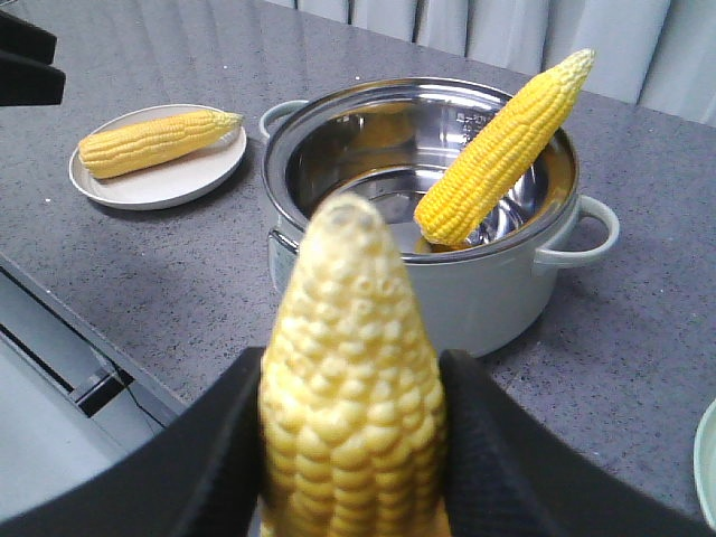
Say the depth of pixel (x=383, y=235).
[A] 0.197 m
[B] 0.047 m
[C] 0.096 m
C
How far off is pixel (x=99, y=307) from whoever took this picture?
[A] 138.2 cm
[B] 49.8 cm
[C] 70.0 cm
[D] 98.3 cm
B
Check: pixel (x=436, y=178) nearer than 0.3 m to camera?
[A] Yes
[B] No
B
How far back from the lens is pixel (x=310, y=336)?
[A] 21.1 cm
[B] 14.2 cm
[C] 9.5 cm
C
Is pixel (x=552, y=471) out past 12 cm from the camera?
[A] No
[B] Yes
A
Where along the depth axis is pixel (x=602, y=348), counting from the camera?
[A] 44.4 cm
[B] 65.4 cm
A
